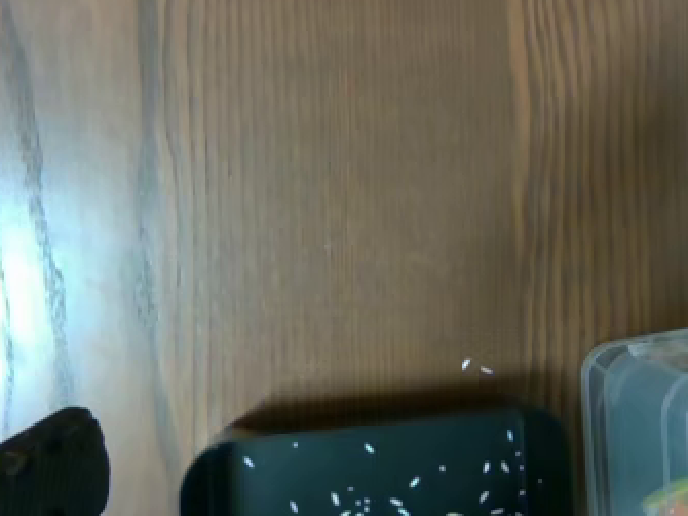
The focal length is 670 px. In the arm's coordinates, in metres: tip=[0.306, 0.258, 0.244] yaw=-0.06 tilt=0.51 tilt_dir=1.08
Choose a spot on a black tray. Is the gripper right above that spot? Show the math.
Black tray: pixel (356, 473)
Spot straight below the gripper: (284, 271)
Error right in the picture ≈ 0.037 m
Error up in the picture ≈ -0.106 m
Picture right, in the arm's axes = (cos(yaw), sin(yaw)) = (cos(-0.06), sin(-0.06)) = (0.998, -0.060)
Picture up, in the arm's axes = (-sin(yaw), cos(yaw)) = (0.060, 0.998)
Move = error right × picture right + error up × picture up = 0.037 × (0.998, -0.060) + (-0.106) × (0.060, 0.998) = (0.031, -0.108) m
New position = tip + move = (0.306, 0.258) + (0.031, -0.108) = (0.337, 0.150) m
Length of the move = √(0.031² + (-0.108)²) = 0.112 m
Lined up (within 0.02 m)? 0.112 ≥ 0.02, so no
